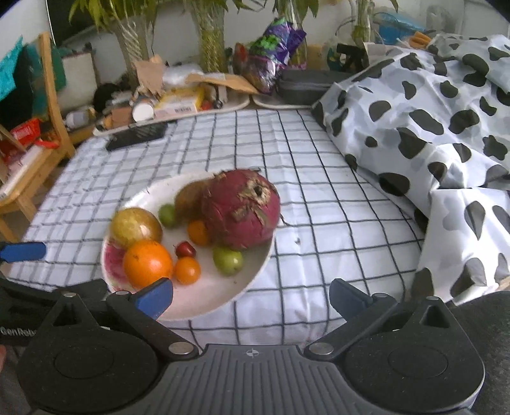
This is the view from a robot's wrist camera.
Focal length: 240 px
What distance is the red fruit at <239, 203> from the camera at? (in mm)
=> I'd say 192 mm.
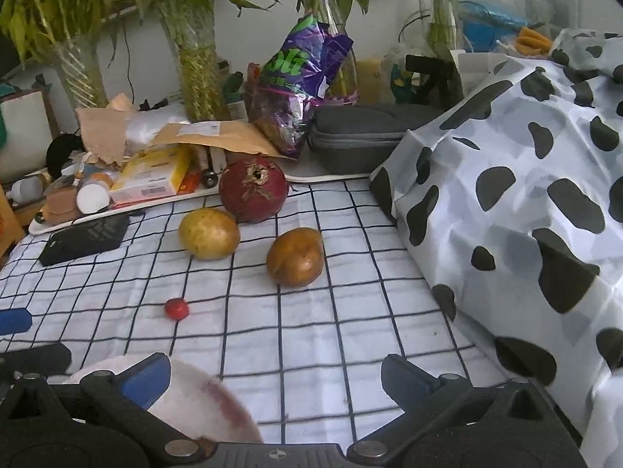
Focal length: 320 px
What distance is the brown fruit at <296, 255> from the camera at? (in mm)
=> I'd say 266 mm.
